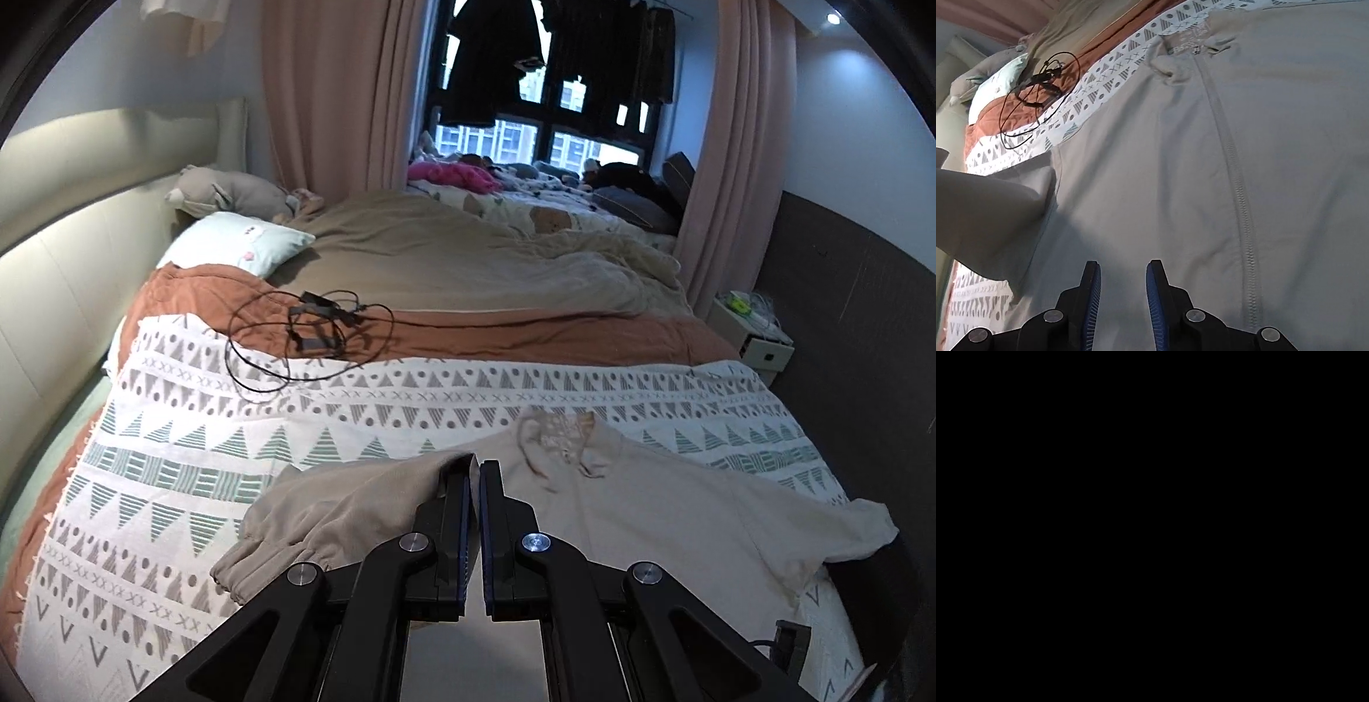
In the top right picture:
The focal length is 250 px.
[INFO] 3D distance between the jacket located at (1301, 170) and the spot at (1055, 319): 20 cm
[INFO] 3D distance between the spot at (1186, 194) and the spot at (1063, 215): 20 cm
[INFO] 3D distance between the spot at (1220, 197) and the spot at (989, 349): 20 cm
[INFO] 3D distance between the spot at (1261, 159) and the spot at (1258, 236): 7 cm
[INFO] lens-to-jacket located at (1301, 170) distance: 18 cm
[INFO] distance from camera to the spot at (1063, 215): 34 cm
